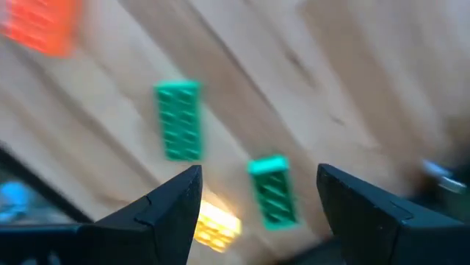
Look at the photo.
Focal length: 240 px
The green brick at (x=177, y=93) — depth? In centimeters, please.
18.9

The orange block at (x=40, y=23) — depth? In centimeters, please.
17.1

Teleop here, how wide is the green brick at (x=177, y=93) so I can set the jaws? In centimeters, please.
3.3

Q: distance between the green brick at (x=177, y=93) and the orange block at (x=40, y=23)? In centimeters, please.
10.9

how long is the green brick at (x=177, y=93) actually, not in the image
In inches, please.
2.7

